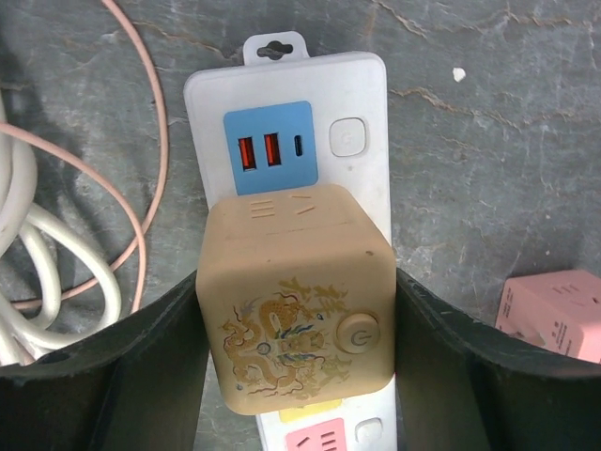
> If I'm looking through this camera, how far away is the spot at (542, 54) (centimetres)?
20.6 cm
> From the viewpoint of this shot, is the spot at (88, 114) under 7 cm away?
No
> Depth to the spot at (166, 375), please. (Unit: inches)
3.7 in
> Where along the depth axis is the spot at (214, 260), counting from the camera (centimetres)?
11.2 cm
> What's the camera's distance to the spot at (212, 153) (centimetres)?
14.9 cm
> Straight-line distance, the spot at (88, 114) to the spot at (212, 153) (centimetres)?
5.9 cm
